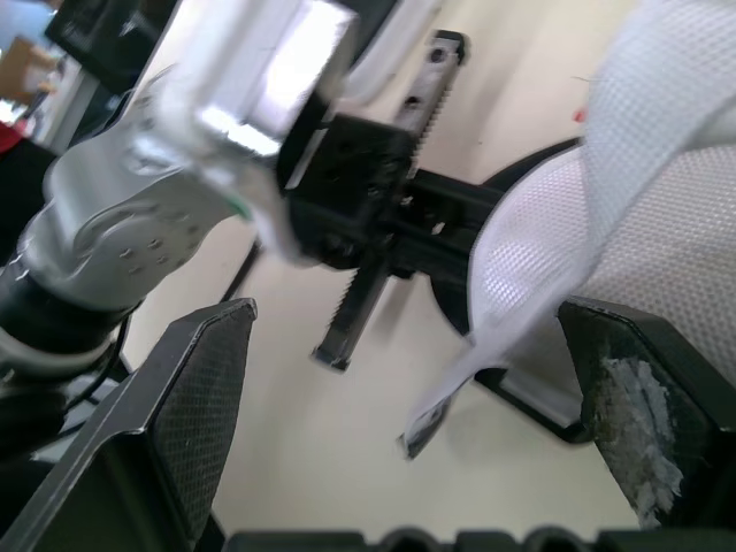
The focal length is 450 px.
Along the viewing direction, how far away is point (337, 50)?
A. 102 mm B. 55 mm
A
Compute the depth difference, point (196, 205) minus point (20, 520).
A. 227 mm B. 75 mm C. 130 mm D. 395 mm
C
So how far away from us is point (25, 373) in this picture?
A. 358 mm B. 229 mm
B
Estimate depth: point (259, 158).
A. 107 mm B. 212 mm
A
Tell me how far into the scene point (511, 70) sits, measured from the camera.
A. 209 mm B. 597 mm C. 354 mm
A
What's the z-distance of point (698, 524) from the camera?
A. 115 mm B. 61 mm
B
